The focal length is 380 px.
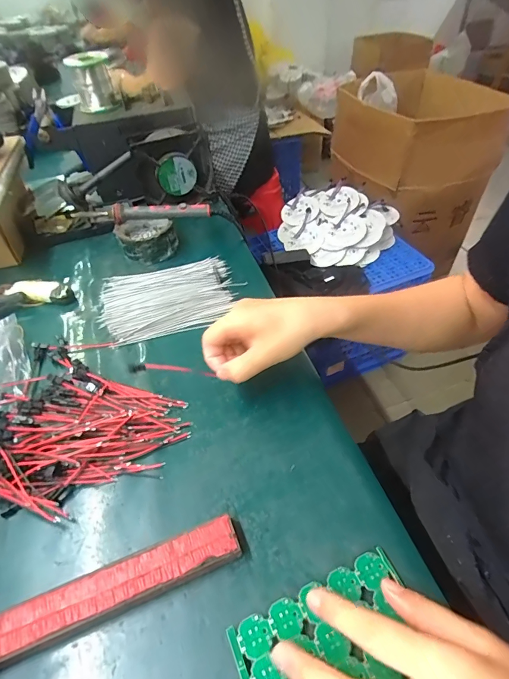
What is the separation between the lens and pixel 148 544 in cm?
29.8

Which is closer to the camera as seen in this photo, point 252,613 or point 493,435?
point 252,613

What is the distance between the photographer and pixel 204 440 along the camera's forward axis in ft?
1.173

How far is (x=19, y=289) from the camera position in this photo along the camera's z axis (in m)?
0.509

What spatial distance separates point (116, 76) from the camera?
1091mm

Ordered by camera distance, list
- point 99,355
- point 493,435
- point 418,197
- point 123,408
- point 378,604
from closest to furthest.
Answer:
point 378,604
point 493,435
point 123,408
point 99,355
point 418,197

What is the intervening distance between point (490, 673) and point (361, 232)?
102.1 centimetres

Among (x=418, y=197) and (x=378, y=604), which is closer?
(x=378, y=604)

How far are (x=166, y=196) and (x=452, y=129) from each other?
0.947 meters

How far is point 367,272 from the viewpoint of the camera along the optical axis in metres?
1.051

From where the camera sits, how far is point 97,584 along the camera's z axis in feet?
0.875

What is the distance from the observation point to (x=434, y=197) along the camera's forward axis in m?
1.247

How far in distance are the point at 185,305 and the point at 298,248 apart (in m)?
0.704

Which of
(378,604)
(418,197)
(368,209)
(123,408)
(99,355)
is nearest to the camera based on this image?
(378,604)

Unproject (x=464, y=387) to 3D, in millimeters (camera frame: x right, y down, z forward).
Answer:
(641, 148, 1163)

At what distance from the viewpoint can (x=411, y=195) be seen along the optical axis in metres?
1.238

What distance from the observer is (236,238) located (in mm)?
590

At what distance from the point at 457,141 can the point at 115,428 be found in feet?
4.080

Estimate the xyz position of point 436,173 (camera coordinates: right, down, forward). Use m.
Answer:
(0.544, -0.498, 1.143)

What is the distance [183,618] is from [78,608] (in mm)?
71

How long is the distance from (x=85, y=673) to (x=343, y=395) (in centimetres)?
105.6

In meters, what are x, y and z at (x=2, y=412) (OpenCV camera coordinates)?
(-0.250, 0.073, 0.379)

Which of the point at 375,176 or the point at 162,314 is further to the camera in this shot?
the point at 375,176
